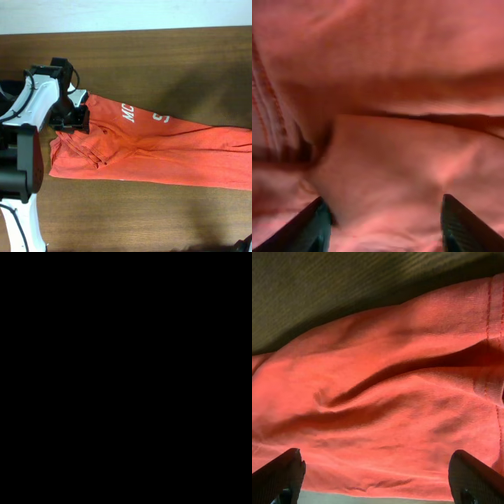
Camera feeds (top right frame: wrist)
Query: How distant is the shirt at pixel (442, 104) from the spot at pixel (327, 127)? Reply in plain English.
Result: Approximately 50 millimetres.
Query: Range to the spot at pixel (280, 67)? Reply in plain English.
Result: Somewhere near 78 millimetres.
Query: From the camera's point of view, is the shirt at pixel (442, 104) more than 50 millimetres away? Return a boolean.
Result: True
Query: Camera distance of the spot at pixel (362, 150)? Reply in plain English.
Result: Somewhere near 94 millimetres.
Query: How far off is the spot at pixel (376, 26) from the spot at pixel (280, 67)? Reply in plain English.
Result: Somewhere around 36 millimetres.
Query: checking depth order, the spot at pixel (327, 127) or the spot at pixel (292, 20) nearer the camera? Reply in plain English.
Result: The spot at pixel (292, 20) is in front.
Query: Quick one: depth of the spot at pixel (397, 133)? Reply in plain English.
Result: It's 96 millimetres away.
